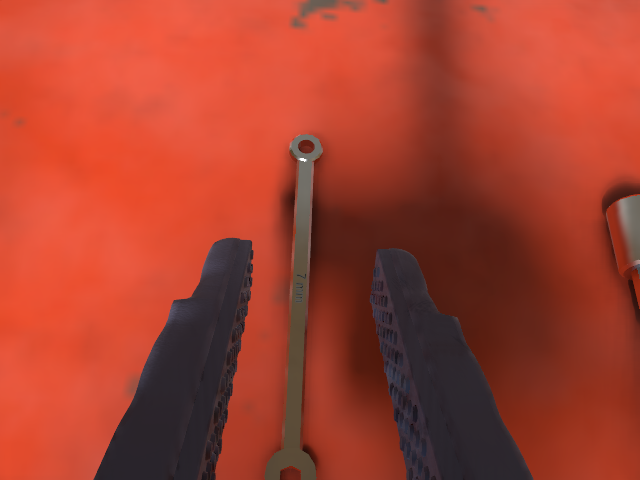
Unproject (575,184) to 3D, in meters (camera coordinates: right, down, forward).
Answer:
(0.114, -0.025, 0.261)

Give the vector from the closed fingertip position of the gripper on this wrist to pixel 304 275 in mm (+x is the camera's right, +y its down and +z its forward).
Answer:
(-4, 5, 58)

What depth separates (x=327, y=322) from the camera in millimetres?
223

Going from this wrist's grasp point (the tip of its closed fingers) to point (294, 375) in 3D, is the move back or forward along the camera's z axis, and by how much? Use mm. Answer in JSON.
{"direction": "forward", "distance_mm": 41}

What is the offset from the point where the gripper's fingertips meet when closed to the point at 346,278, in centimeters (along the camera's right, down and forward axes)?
(1.3, 0.7, 6.3)

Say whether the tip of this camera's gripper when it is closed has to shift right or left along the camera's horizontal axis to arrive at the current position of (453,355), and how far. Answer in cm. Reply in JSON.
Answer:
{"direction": "right", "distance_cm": 2.9}

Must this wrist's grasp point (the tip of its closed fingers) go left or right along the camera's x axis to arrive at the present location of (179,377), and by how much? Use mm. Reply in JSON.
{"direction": "left", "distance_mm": 22}

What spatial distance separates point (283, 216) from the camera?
0.794ft

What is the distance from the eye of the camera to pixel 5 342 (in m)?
0.210

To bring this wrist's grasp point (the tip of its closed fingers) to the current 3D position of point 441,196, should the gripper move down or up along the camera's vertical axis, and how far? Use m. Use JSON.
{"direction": "up", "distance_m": 0.028}

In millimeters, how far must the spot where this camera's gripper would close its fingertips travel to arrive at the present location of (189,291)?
75

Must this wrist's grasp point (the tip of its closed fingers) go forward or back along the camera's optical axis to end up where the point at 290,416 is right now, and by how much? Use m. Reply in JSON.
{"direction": "forward", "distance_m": 0.034}

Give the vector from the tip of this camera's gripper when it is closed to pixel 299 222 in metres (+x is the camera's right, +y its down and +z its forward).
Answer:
(-0.006, -0.016, 0.069)

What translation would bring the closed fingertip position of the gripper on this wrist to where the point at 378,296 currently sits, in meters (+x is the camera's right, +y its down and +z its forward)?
(0.017, 0.006, -0.016)

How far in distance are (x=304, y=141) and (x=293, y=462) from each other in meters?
0.133

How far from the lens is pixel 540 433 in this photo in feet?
0.688

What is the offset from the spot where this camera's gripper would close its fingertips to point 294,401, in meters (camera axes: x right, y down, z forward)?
(-0.007, 0.048, 0.036)

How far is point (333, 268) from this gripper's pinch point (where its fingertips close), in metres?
0.065
